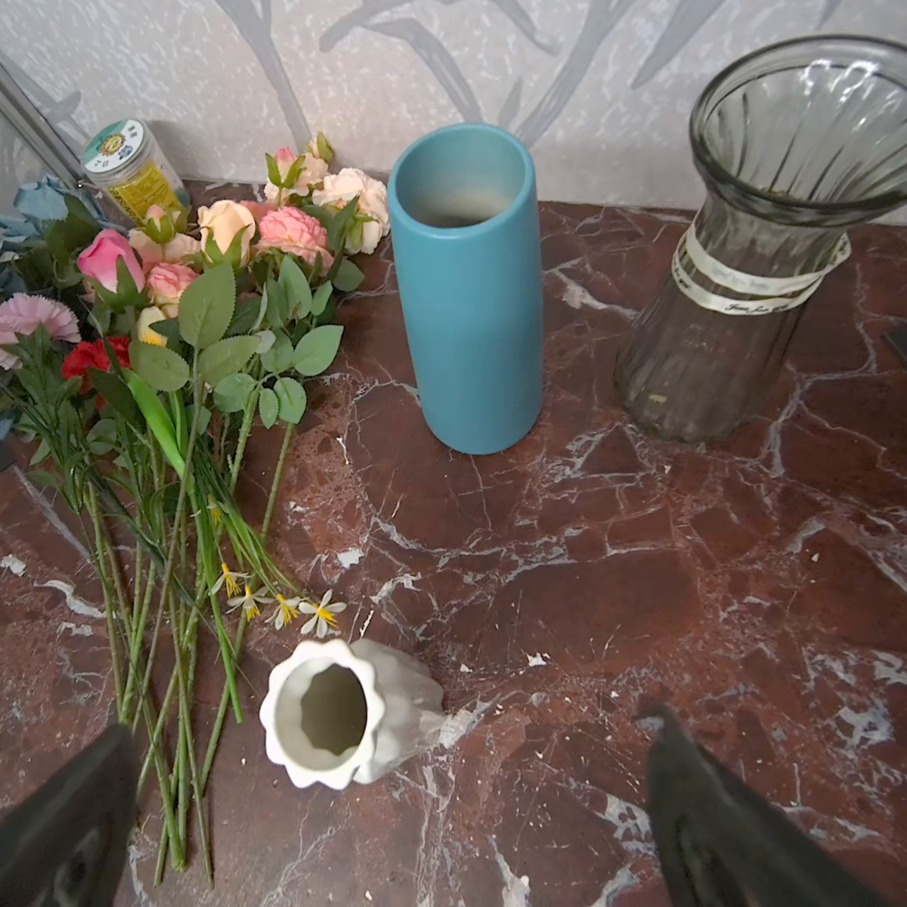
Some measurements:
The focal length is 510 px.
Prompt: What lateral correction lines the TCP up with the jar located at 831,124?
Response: 208 mm to the right.

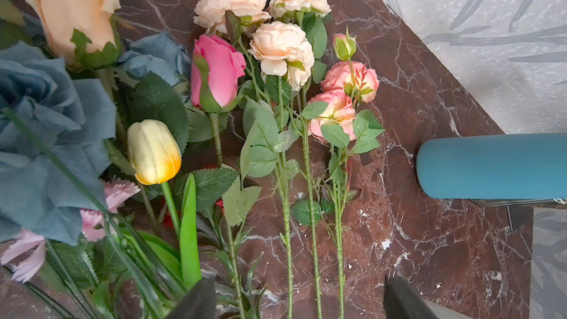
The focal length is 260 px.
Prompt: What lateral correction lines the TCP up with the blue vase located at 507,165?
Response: 277 mm to the right.

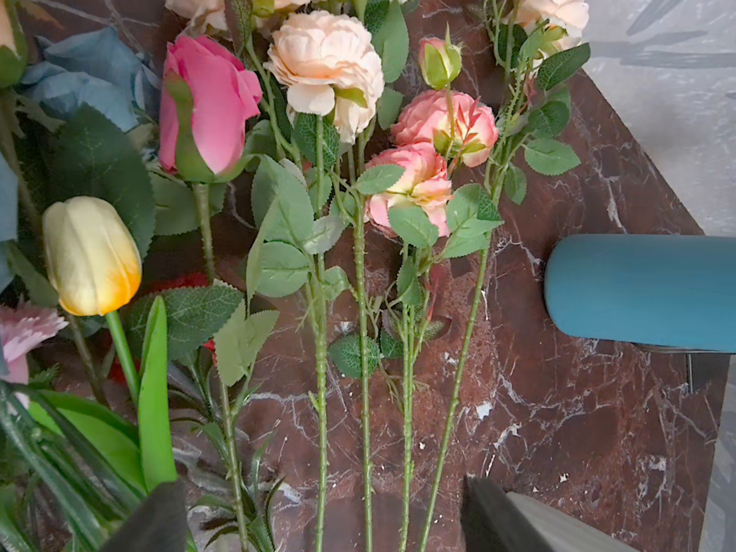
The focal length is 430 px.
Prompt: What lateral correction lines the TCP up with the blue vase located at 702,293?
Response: 290 mm to the right.

